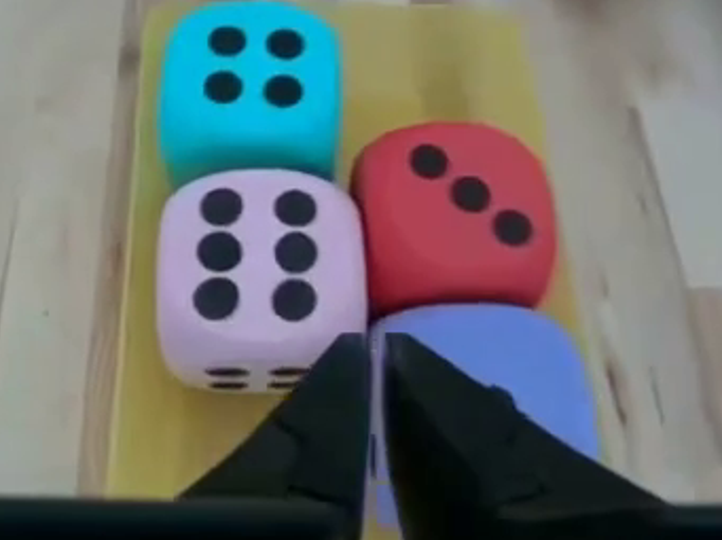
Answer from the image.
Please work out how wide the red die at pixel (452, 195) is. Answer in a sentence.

To fit around the red die at pixel (452, 195), the fingers should spread 7.8 cm.

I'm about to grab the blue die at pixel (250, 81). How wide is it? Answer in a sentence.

A gripper closing on the blue die at pixel (250, 81) needs an opening of about 7.8 cm.

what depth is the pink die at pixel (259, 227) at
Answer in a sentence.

Looking through the camera, the pink die at pixel (259, 227) is about 27.0 cm away.

